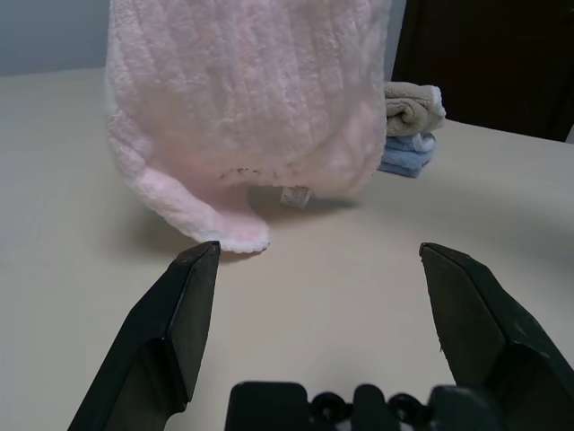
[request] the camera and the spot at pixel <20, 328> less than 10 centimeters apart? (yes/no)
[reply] no
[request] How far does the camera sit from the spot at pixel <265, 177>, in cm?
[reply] Looks like 26.7 centimeters.
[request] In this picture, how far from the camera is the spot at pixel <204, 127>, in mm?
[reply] The camera is 219 millimeters from the spot at pixel <204, 127>.
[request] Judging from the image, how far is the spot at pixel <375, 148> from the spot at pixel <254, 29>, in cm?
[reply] I'd say 13.4 centimeters.
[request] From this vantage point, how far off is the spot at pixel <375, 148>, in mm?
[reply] Approximately 284 millimeters.
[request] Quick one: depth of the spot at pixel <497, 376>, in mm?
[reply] It's roughly 76 millimeters from the lens.
